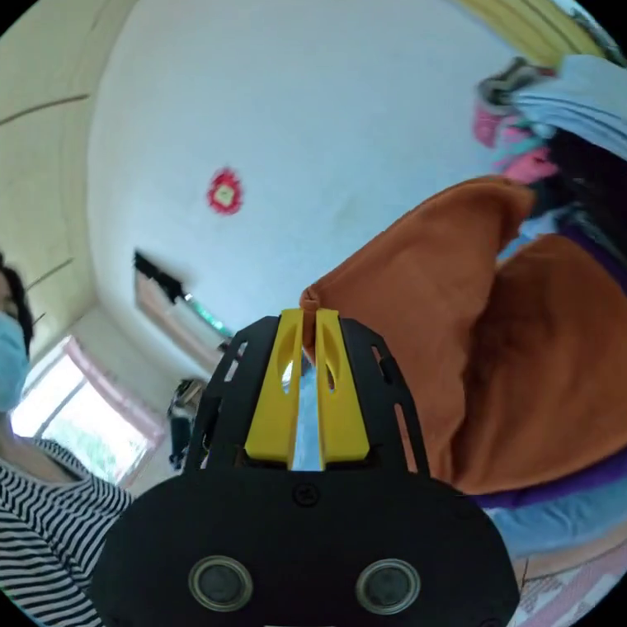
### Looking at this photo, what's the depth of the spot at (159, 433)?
3.17 m

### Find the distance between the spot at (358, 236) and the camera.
1.22 m

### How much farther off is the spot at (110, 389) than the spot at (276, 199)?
1.76 m

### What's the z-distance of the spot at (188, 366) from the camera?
3.28 m

